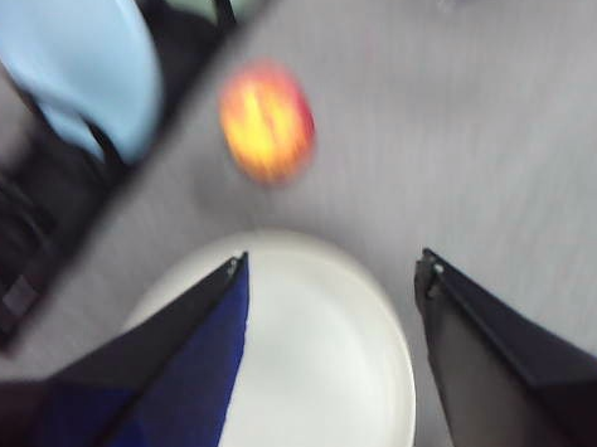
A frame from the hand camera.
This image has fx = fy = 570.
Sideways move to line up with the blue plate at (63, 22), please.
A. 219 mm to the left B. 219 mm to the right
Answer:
A. 219 mm to the left
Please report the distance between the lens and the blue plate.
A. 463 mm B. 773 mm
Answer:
A. 463 mm
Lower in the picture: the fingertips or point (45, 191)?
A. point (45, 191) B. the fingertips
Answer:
B. the fingertips
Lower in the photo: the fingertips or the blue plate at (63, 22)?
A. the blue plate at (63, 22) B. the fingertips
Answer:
B. the fingertips
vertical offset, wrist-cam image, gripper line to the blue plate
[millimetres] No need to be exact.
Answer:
9 mm up
